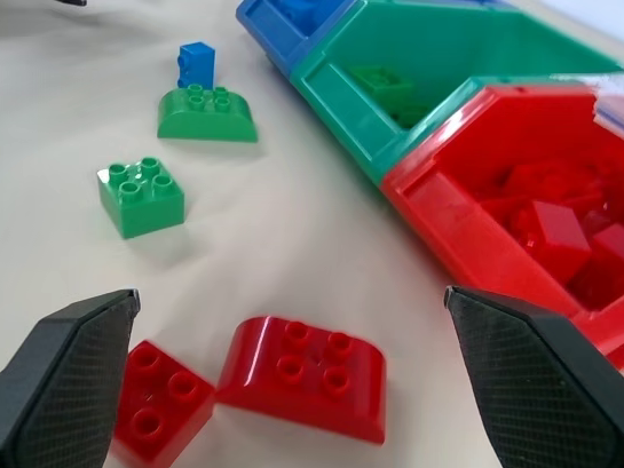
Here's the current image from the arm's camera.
Suppose the green brick near column 141, row 197 gets nudged to the left in the picture; would it end up more centred? no
To drop the green brick near column 141, row 197 out of the shot soonest, which way should the camera pan, left or right? right
